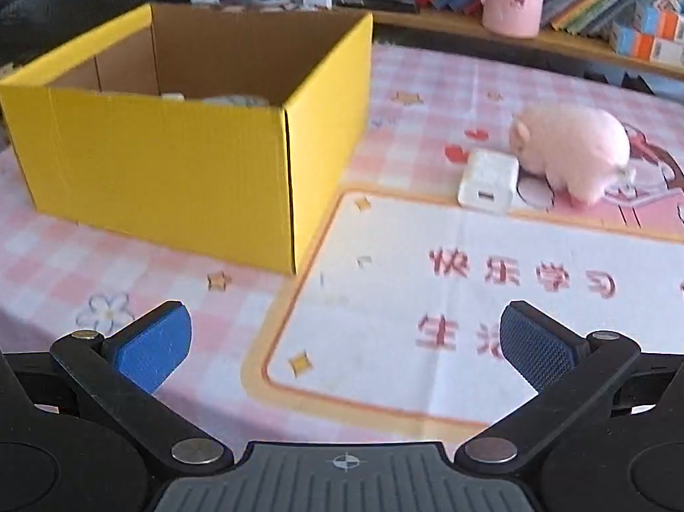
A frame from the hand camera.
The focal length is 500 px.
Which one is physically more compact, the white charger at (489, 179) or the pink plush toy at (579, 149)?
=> The white charger
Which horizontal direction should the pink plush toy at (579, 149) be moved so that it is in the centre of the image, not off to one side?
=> Left
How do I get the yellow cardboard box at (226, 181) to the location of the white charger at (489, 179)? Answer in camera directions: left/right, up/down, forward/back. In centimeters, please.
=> Right by 18.0 cm, up by 0.3 cm, forward by 8.6 cm
